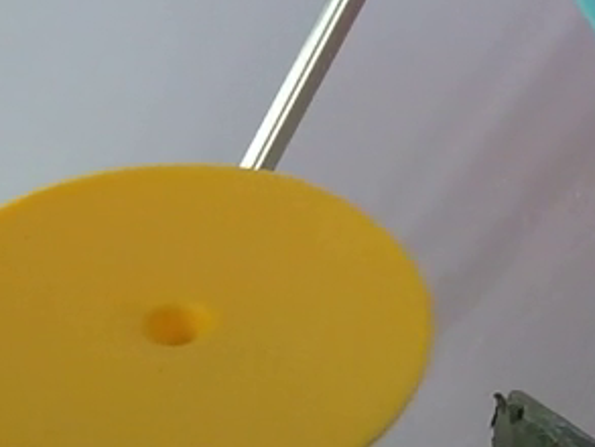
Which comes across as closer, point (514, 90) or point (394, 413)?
point (394, 413)

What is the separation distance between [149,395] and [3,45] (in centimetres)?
69.0

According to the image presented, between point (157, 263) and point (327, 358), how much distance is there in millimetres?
31

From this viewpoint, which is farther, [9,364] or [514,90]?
[514,90]

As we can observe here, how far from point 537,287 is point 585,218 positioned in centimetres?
7.5

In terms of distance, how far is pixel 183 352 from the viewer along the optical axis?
10.3 cm

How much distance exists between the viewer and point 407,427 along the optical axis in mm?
709

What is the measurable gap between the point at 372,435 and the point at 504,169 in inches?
25.61

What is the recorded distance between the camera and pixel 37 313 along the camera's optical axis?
106 mm

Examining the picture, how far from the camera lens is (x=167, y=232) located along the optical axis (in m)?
0.123

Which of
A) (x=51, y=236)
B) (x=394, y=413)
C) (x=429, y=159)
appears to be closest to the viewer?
(x=394, y=413)

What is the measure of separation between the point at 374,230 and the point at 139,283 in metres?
0.037

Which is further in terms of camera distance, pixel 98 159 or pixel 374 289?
pixel 98 159

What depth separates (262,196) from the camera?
0.131 m

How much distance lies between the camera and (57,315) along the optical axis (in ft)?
0.349

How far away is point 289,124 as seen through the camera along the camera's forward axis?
46.5 cm

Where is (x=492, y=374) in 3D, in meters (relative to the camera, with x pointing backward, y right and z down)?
(-0.709, 0.178, 0.138)

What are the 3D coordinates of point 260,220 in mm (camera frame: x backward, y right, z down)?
(-126, -6, 0)

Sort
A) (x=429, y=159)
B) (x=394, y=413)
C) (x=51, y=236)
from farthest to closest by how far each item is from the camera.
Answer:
(x=429, y=159) > (x=51, y=236) > (x=394, y=413)

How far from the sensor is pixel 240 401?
9.6 centimetres

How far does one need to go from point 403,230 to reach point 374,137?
0.282ft

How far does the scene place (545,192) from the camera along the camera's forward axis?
2.340ft

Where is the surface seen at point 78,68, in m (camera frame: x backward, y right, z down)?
(-0.720, -0.191, -0.134)
